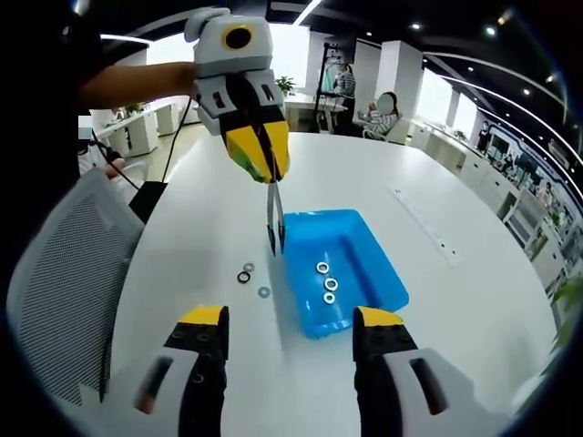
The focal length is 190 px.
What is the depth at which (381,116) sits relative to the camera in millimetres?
1743

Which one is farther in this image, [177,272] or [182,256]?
[182,256]

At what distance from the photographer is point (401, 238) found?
32.8cm

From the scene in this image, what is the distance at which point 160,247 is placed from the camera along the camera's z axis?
10.42 inches

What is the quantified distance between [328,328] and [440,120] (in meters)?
5.707

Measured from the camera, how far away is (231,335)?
185mm

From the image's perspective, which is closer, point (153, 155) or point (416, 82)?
point (153, 155)

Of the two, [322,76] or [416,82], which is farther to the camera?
[416,82]

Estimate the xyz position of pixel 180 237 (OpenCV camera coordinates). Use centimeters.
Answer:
(-18.9, 2.4, 28.8)

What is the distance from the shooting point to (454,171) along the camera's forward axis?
231.6 cm

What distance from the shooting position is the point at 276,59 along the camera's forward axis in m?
2.863

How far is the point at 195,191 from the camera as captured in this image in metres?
0.391

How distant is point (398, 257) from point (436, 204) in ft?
1.008

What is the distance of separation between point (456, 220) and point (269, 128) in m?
0.554

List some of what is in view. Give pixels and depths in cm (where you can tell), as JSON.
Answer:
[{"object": "tweezers", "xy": [273, 219]}, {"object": "loose washers", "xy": [245, 275], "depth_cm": 24.9}]

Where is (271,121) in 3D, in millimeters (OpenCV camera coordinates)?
(-17, -82, 141)

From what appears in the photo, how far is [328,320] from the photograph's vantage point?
0.679ft

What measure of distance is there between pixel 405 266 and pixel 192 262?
34.0 cm
